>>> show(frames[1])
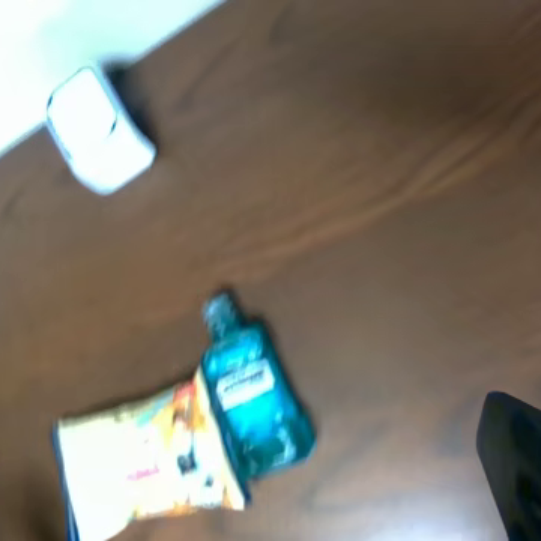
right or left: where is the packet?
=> Left
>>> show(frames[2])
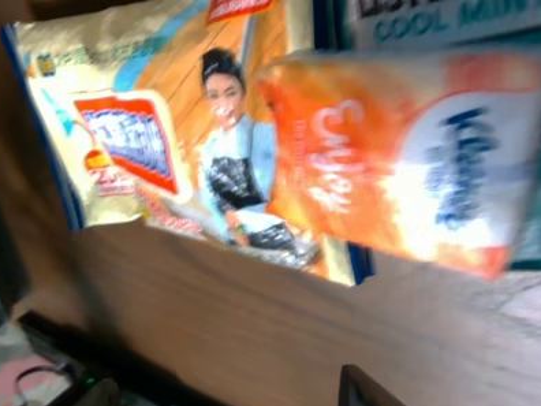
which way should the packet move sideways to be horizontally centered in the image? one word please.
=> Left
